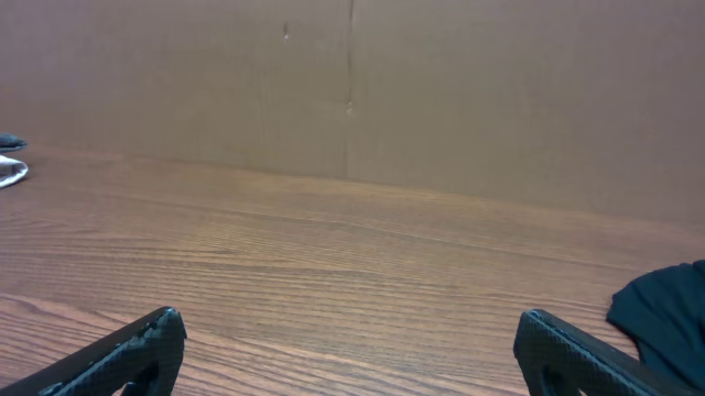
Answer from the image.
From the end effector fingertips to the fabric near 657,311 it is 42.4cm.
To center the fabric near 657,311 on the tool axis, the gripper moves 31.5cm right and 18.8cm down.
